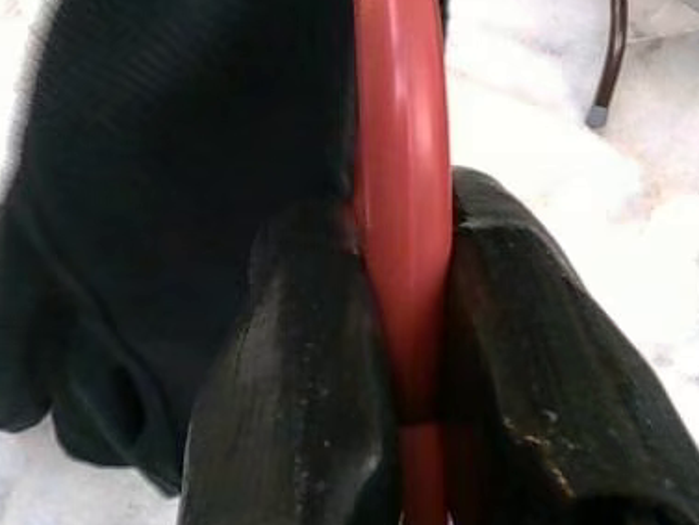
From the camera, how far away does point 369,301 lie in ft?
0.236

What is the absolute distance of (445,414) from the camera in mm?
72

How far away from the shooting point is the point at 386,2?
7.5cm

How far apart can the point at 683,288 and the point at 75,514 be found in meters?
0.758

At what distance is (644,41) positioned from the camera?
1.078m

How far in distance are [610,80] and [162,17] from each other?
96.8 cm

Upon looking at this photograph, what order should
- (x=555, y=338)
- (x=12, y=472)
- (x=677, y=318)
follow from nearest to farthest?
1. (x=555, y=338)
2. (x=12, y=472)
3. (x=677, y=318)

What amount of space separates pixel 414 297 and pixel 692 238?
1022 millimetres

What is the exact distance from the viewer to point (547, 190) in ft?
3.151

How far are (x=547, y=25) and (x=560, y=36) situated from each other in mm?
24

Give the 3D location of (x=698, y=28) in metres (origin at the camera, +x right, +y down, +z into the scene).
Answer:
(0.513, -0.346, 1.116)

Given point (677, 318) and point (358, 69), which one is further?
point (677, 318)

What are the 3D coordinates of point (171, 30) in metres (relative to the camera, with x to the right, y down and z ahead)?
(-0.022, -0.028, 0.088)

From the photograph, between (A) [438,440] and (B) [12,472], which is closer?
(A) [438,440]

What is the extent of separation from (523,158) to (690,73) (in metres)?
0.321

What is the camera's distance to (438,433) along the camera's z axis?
0.237ft

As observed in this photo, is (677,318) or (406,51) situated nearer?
(406,51)

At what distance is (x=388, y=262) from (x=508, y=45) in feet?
3.301

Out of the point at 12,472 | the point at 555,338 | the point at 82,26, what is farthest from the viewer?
the point at 12,472

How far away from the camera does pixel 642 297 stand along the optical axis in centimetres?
95.0

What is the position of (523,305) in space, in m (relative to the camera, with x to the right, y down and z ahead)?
(0.015, 0.004, 0.067)

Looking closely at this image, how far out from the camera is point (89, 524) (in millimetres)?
705

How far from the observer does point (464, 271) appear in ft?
0.242
